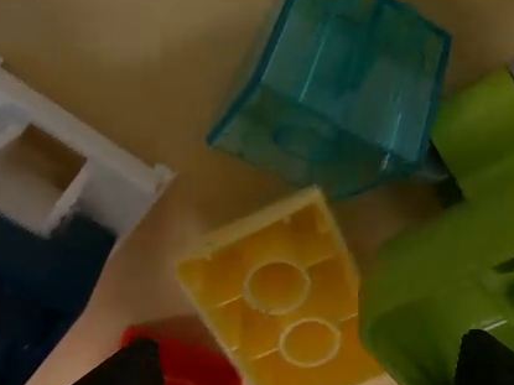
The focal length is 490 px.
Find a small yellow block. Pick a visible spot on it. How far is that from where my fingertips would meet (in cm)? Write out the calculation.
Where the fingertips would meet: pixel (311, 360), depth ≈ 9.5 cm
Small yellow block: pixel (271, 279), depth ≈ 9.8 cm
Ahead = object depth − fingertip depth = 9.8 − 9.5 = 0.3 cm
Right of the fingertips ≈ -0.8 cm
Down from the fingertips ≈ -1.5 cm
Distance = √(ahead² + right² + down²) = √(0.3² + (-0.8)² + (-1.5)²) = 1.7 cm
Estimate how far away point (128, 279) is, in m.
0.116
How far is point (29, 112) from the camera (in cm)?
8.7
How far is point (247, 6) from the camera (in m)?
0.096
